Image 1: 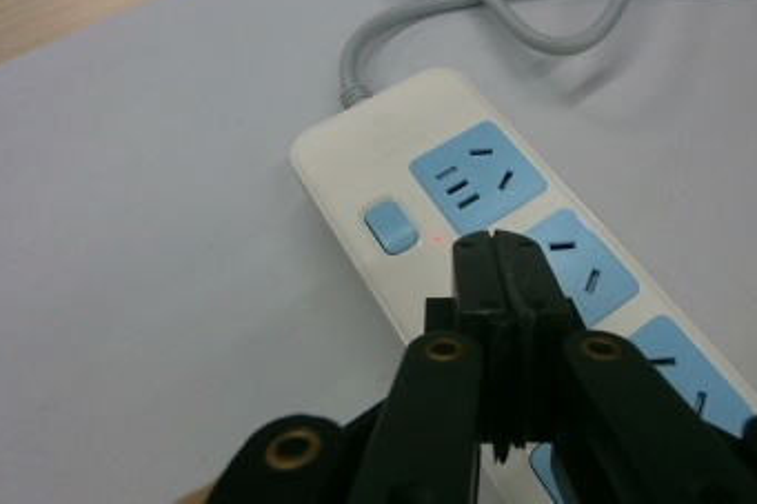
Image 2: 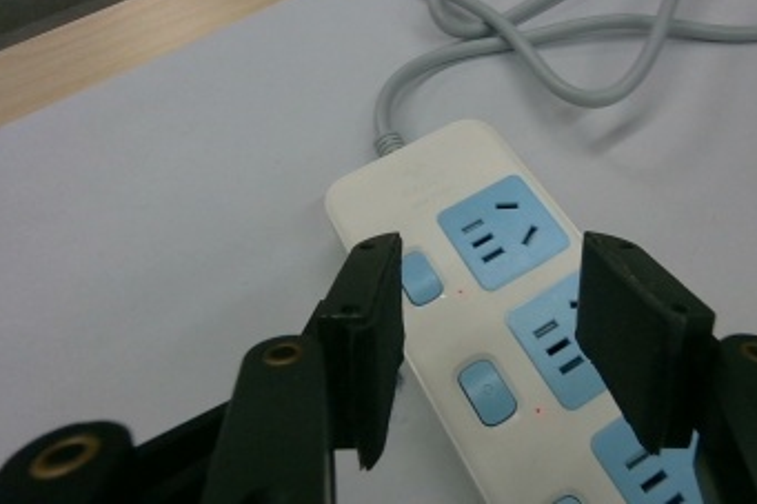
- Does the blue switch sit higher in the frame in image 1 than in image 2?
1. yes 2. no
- 1
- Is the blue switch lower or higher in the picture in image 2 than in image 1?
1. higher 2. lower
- 2
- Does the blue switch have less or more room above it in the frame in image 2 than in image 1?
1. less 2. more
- 2
